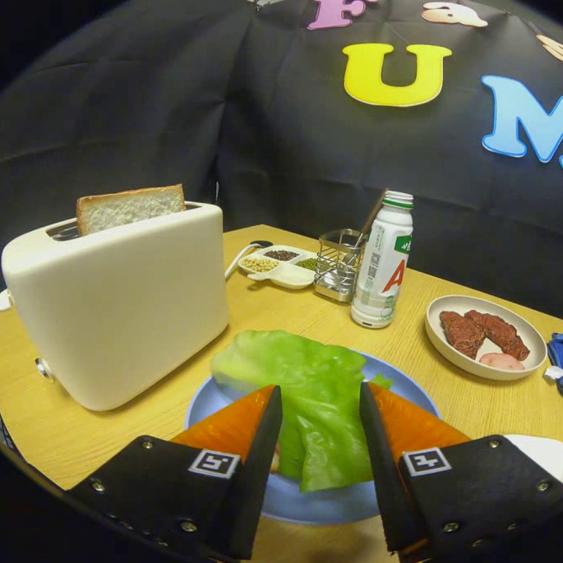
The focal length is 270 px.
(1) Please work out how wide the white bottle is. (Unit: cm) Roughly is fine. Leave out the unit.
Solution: 6
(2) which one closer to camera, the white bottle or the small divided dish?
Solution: white bottle
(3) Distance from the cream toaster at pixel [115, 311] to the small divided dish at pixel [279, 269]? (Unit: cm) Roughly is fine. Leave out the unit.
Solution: 33
